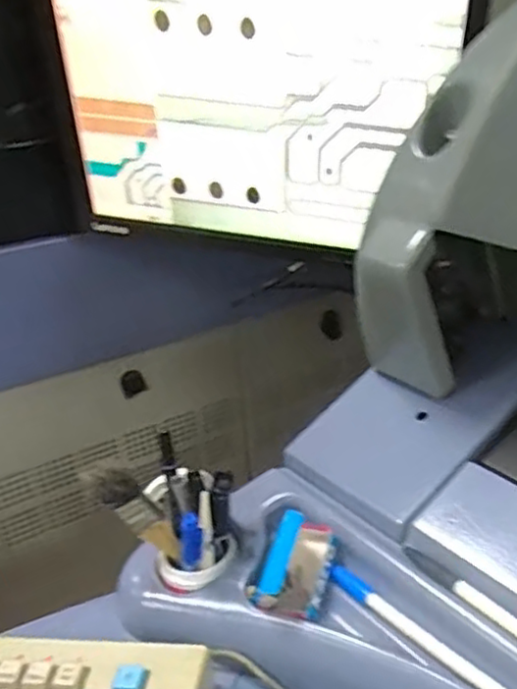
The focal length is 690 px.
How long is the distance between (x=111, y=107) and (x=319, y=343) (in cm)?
53.2

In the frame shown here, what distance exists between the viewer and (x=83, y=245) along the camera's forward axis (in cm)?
74.3

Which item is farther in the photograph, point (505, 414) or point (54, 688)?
point (505, 414)

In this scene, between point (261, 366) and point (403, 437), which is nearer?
point (403, 437)

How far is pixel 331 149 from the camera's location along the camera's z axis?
1.984ft

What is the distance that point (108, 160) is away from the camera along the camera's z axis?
683mm

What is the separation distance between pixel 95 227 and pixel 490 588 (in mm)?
524

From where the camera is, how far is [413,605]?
1.313 feet

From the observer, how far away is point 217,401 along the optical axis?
3.349ft

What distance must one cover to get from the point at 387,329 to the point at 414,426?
3.01 inches

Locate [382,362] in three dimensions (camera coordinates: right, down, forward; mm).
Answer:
(98, 15, 540)

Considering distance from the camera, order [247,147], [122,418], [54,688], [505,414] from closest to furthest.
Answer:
1. [54,688]
2. [505,414]
3. [247,147]
4. [122,418]

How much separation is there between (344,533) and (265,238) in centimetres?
33.0

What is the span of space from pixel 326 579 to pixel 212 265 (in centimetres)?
38.3

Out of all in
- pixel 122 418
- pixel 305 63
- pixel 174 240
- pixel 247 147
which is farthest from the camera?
pixel 122 418

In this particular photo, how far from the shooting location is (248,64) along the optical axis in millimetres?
596

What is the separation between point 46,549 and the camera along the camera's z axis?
0.95m

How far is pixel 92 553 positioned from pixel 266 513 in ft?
1.89

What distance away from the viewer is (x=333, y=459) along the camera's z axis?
1.638 feet

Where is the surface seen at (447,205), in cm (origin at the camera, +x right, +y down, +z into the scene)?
(11.4, -8.3, 41.1)

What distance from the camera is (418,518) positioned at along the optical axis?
17.02 inches

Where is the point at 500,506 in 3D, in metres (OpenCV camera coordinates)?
(0.152, 0.102, 0.415)

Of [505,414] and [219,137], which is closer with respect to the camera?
[505,414]
